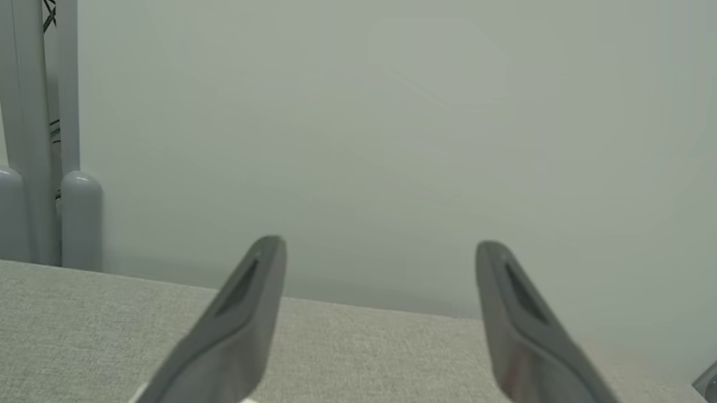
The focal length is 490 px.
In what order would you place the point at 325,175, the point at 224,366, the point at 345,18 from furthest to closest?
1. the point at 325,175
2. the point at 345,18
3. the point at 224,366

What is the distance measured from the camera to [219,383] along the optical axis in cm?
7.3

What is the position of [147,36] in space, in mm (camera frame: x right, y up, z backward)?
(-185, 145, -444)

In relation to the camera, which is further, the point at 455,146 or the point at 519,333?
the point at 455,146

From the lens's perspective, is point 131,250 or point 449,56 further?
point 131,250

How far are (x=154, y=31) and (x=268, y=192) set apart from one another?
0.615ft

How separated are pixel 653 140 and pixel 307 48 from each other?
0.386 meters

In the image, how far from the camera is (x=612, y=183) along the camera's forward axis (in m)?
0.551

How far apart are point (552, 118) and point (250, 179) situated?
32.6cm

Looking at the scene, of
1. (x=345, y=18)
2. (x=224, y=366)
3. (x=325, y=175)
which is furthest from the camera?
(x=325, y=175)

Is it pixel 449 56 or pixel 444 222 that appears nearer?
pixel 449 56

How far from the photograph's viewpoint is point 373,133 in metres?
0.511

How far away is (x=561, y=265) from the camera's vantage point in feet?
1.987

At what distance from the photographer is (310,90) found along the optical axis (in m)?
0.485

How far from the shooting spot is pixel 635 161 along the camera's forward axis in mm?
537

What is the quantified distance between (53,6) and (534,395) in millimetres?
492

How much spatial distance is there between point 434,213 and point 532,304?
0.479 meters

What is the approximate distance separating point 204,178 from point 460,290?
334 mm

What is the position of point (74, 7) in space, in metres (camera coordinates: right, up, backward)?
(-0.239, 0.163, -0.426)

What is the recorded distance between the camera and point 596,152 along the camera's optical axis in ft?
1.741

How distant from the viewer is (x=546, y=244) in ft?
1.936

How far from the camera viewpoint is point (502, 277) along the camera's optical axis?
0.093 meters

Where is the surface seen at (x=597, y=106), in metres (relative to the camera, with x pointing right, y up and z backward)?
(0.250, 0.100, -0.504)
